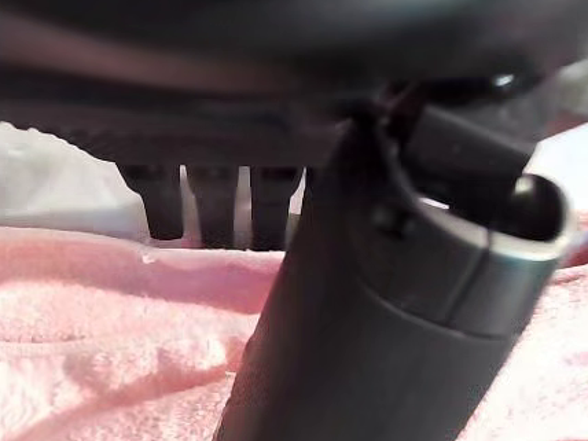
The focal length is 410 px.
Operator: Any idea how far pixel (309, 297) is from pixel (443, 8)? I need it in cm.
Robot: 3.9cm or so.
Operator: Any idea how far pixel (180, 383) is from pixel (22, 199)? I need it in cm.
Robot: 10.0cm or so.
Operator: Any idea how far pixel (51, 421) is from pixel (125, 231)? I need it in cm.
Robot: 7.9cm or so.
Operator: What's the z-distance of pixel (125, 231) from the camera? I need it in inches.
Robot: The camera is 6.8in from pixel (125, 231).
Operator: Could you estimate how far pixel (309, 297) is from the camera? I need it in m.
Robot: Depth: 0.061m.
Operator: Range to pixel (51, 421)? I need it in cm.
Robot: Maybe 14.4cm.
